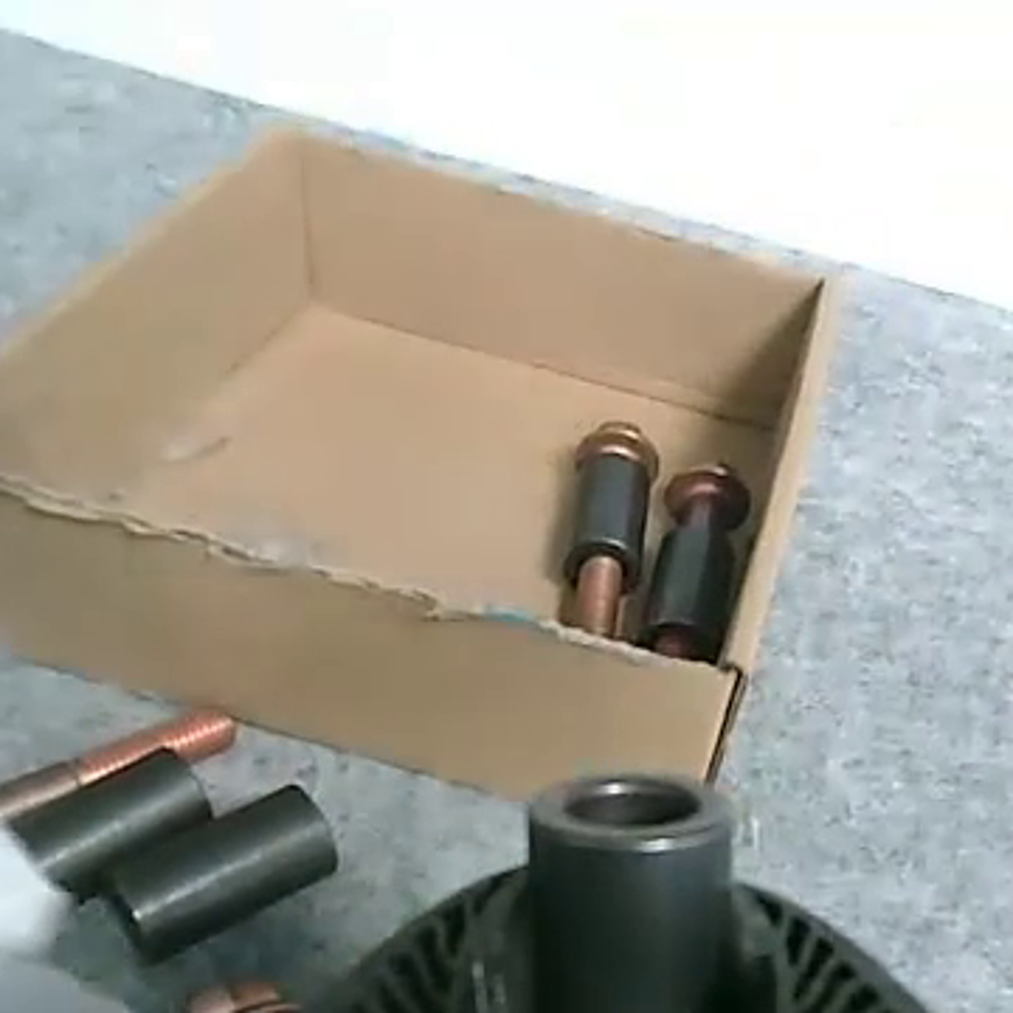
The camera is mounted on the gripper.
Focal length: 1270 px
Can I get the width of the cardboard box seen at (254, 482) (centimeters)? About 14.9 cm
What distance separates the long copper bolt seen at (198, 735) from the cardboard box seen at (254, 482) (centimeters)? About 8.3 cm
